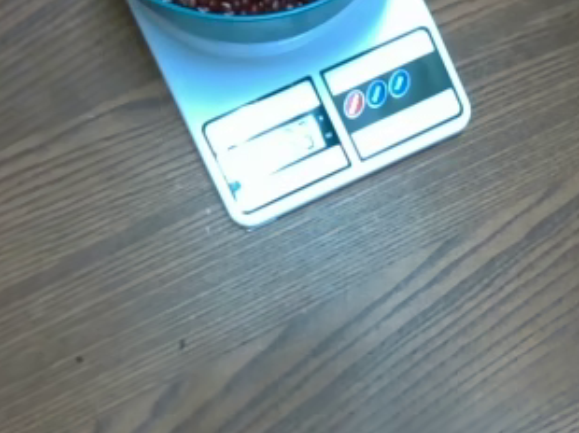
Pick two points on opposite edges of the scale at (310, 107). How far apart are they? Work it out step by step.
Actual size ≈ 15.2 cm
Edges: (181, 115), (423, 2)
Size in pixels = sqrt((423 - 181)^2 + (115 - 2)^2) = 267 px
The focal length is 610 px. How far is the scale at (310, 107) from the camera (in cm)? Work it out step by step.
Depth = focal length * actual size / size in pixels = 610 * 15.2 / 267 = 34.7 cm
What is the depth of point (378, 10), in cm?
34.3
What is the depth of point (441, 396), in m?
0.35
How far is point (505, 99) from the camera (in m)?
0.37
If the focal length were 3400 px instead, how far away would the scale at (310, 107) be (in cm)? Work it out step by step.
Depth = focal length * actual size / size in pixels = 3400 * 15.2 / 267 = 193.6 cm
